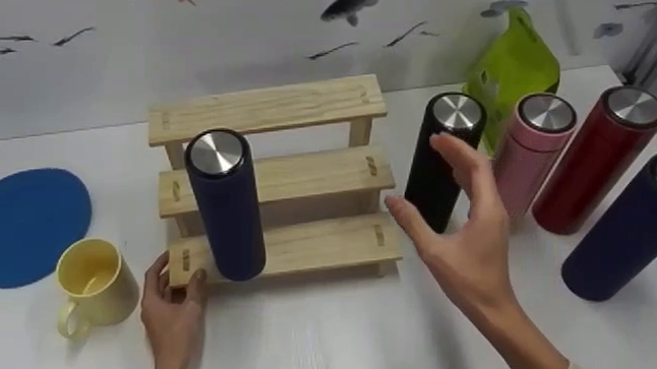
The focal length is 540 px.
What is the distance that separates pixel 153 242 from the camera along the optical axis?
0.753 meters

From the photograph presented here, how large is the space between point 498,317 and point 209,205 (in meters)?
0.282

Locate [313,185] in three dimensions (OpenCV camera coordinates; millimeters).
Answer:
(-20, 2, 677)

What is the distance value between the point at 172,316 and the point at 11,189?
393 mm

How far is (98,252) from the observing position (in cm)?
64.1

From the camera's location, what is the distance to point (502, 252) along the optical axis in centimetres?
45.4

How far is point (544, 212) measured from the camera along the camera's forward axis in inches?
31.06

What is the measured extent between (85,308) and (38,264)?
13.6cm

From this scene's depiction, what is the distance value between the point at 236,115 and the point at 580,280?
0.477m

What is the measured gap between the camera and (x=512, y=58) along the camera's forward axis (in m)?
0.816

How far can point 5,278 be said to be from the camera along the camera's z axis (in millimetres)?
716

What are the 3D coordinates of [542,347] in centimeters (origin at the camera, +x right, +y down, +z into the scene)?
(16.1, 12.5, 44.9)

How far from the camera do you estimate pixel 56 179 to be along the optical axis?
807mm

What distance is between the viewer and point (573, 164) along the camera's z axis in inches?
27.45

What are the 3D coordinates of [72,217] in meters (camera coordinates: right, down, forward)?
(-0.389, 0.050, 0.775)

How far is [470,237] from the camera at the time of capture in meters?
0.449

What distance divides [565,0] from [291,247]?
0.553 meters
